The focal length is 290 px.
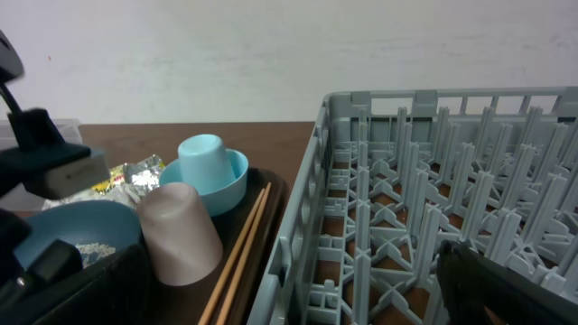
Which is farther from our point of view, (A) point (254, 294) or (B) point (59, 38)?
(B) point (59, 38)

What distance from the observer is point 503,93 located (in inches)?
15.88

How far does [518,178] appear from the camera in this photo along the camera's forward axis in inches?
12.02

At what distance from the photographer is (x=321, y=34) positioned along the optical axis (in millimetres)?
533

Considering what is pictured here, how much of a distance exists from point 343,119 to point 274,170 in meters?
0.133

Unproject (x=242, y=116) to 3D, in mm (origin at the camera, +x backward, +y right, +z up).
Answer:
(-642, -96, 99)

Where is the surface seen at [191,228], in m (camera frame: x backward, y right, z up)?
(-0.270, -0.087, -0.062)

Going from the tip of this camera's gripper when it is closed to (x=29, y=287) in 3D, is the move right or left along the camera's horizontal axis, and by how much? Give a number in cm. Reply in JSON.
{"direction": "left", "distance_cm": 13.2}

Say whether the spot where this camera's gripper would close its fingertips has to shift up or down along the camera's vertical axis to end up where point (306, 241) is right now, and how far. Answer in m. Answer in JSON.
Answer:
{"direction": "down", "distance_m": 0.035}

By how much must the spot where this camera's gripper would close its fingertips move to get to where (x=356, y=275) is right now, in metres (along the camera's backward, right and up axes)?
(-0.110, 0.049, -0.045)

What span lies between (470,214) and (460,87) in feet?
1.115

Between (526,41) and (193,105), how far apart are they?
0.634 m

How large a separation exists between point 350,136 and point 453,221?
0.189 m

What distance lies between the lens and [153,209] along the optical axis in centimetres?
26.3

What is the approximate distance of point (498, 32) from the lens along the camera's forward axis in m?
0.482

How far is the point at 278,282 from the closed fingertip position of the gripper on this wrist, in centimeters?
8.7

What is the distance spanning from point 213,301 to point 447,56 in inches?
20.92

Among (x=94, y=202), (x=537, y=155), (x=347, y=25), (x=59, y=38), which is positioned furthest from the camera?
(x=59, y=38)

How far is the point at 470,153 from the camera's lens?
0.316 metres

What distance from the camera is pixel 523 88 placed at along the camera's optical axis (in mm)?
399

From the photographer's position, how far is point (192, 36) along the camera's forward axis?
0.578 metres

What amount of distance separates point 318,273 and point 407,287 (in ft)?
0.263

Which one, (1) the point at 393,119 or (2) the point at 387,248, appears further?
(1) the point at 393,119

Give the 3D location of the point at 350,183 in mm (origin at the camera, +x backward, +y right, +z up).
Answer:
(-392, 86, -30)

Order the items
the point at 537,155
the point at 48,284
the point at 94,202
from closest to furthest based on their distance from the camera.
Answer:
1. the point at 48,284
2. the point at 94,202
3. the point at 537,155

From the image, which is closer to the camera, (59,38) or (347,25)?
(347,25)

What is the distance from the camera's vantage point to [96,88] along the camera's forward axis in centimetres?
67.8
